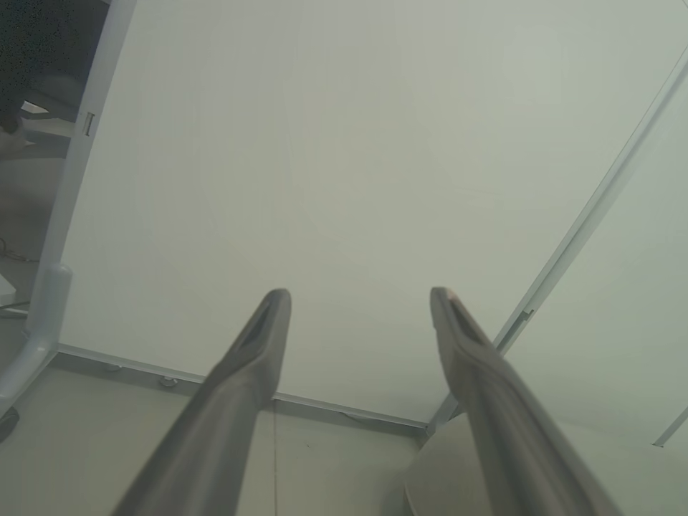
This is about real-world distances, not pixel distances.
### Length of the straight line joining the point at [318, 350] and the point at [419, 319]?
9.7 in

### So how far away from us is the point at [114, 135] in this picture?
21.9 in

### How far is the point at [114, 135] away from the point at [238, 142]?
7.3 in

